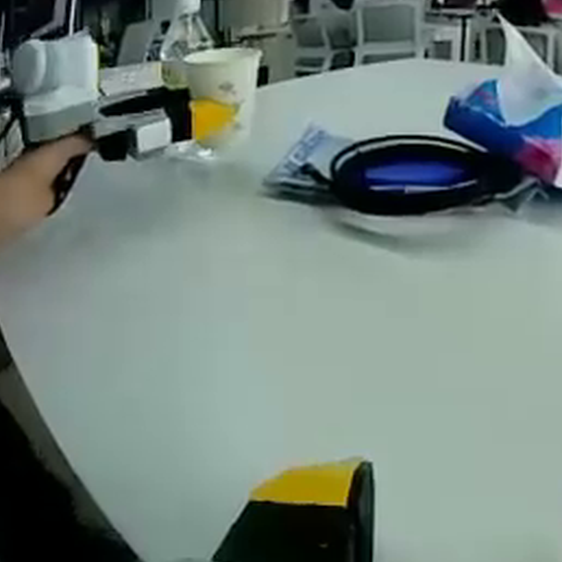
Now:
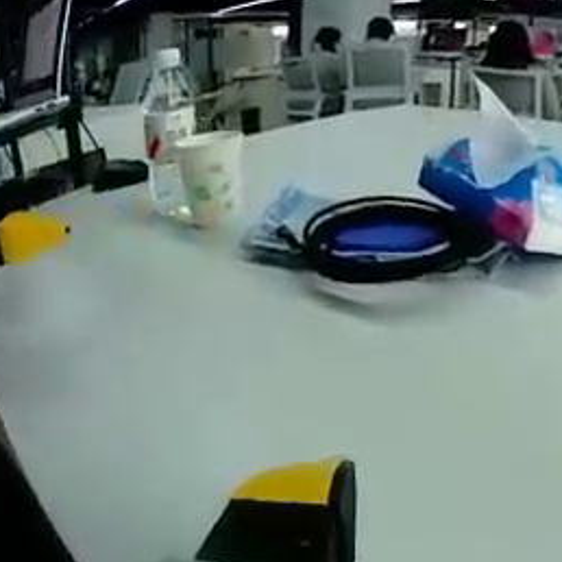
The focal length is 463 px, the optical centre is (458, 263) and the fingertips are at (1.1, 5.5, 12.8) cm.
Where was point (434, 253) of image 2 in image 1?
[462, 187]
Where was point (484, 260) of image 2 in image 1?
[512, 196]
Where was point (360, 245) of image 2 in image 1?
[387, 180]
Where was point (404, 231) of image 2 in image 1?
[430, 168]
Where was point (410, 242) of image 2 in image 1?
[437, 178]
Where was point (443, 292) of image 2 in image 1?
[469, 227]
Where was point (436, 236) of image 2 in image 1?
[463, 173]
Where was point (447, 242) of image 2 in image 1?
[474, 179]
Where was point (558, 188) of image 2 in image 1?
out of view
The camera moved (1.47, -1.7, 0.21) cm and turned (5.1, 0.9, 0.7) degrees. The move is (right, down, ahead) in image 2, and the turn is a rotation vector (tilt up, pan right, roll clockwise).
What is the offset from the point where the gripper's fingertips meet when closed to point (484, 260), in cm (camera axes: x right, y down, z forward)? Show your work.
Match in image 1: (512, 196)
Lens distortion: small
Without the rotation = (512, 196) rotated by (-5.1, -0.9, -0.7) degrees = (504, 237)
Disparity in y = 237 − 260 = -23 px
Pixels from centre = 237 − 263 = -26 px
Depth = (focal length × move down − pixels from centre × move ahead) / disparity = (463 × (-1.7) − (-26) × 0.21) / (-23) = (-787.1 − (-5.46)) / (-23) = -781.64 / (-23) = 34.0 cm
Right of the camera = (x − centre x) × depth / focal length = (484 − 458) × 34.0 / 463 = 1.9 cm
Down from the camera = (y − centre y) × depth / focal length = (260 − 263) × 34.0 / 463 = -0.2 cm
From the fingertips = (right, down, depth) − fingertips = (1.9, -0.2, 34.0) − (1.1, 5.5, 12.8) = (0.8, -5.7, 21.2) cm
Is that point where the fingertips would close? no
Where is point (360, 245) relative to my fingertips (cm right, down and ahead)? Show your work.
Match in image 1: (387, 180)
Lens distortion: small
Without the rotation = (387, 180) rotated by (-5.1, -0.9, -0.7) degrees = (380, 223)
Disparity in y = 223 − 245 = -22 px
Pixels from centre = 223 − 263 = -40 px
Depth = (focal length × move down − pixels from centre × move ahead) / disparity = (463 × (-1.7) − (-40) × 0.21) / (-22) = (-787.1 − (-8.4)) / (-22) = -778.7 / (-22) = 35.4 cm
Right of the camera ≈ -7.7 cm
Down from the camera ≈ -1.4 cm
From the fingertips = (right, down, depth) − fingertips = (-7.7, -1.4, 35.4) − (1.1, 5.5, 12.8) = (-8.8, -6.9, 22.6) cm
Is that point where the fingertips would close? no
